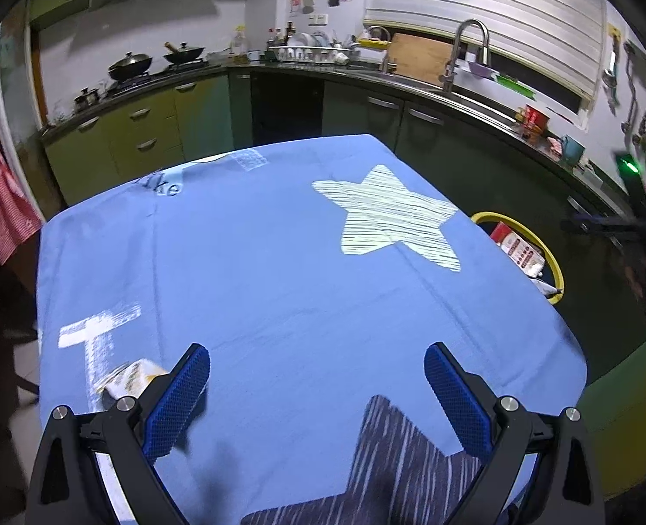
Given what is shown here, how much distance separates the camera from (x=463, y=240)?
1.076 feet

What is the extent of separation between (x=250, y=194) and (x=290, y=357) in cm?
23.9

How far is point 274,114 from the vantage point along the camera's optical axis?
1333 mm

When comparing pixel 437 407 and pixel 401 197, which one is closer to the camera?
pixel 437 407

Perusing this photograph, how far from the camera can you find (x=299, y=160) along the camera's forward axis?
0.418 metres

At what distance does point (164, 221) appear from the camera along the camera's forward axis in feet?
1.008

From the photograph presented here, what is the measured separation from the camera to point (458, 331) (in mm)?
232

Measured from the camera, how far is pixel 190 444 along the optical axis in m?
0.144

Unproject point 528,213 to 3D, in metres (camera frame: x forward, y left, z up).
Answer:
(0.688, -0.681, 0.169)

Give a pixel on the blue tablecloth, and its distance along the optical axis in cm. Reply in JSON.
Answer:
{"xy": [272, 270], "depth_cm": 26.6}

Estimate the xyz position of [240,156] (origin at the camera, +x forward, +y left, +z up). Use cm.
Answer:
(39.9, 13.3, 17.4)

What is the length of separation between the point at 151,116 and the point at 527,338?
1878mm

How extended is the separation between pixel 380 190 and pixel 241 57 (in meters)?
2.144

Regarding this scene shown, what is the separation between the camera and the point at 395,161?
451 mm

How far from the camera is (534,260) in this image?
0.375 meters

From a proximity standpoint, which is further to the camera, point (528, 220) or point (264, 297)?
point (528, 220)

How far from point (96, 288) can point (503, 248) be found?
61.4cm

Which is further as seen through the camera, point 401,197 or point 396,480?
point 401,197

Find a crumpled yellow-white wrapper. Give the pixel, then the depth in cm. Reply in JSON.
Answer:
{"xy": [130, 376], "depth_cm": 14.4}
